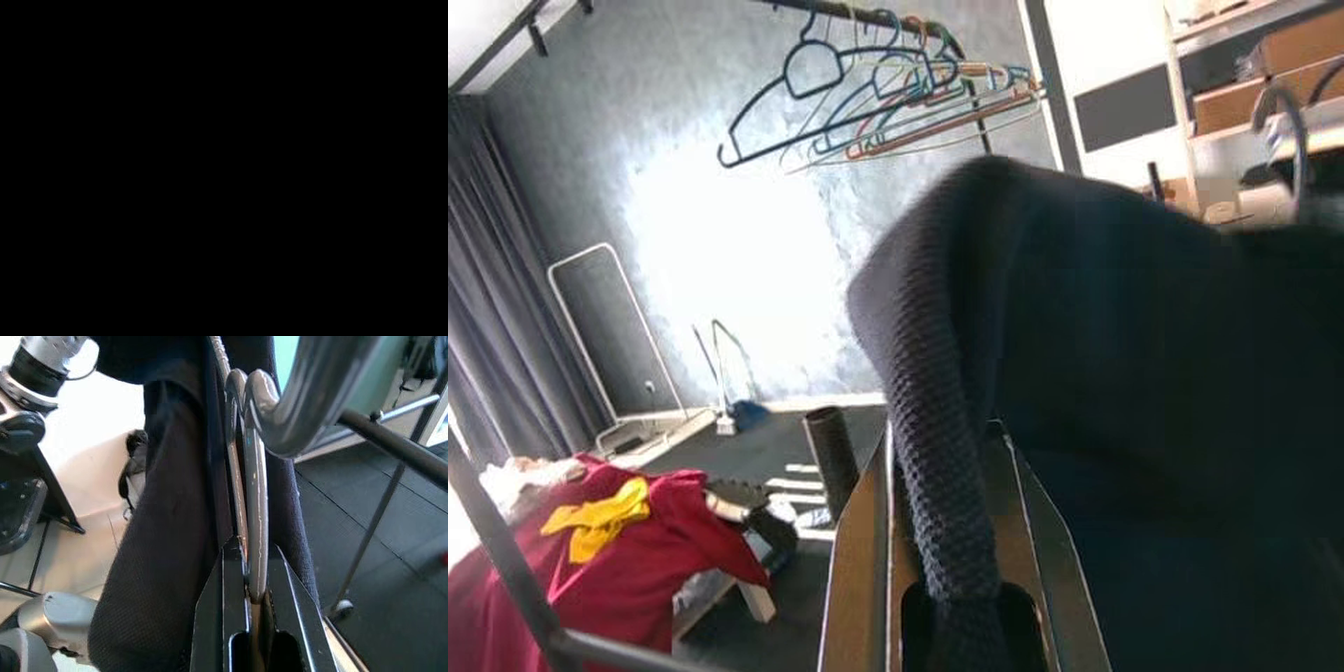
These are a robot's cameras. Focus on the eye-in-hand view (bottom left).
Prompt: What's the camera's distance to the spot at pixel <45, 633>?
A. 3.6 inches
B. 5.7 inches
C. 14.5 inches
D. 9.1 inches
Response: C

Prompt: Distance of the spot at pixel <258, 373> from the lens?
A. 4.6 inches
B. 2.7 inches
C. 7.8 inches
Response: B

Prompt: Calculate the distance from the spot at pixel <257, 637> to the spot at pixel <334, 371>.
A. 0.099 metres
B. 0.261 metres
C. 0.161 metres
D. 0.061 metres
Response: D

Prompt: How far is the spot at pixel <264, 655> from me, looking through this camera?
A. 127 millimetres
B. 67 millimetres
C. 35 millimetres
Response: B

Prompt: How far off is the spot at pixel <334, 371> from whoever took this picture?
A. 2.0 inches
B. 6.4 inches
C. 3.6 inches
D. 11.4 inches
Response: A

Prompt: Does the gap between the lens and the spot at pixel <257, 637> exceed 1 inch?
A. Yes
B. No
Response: A

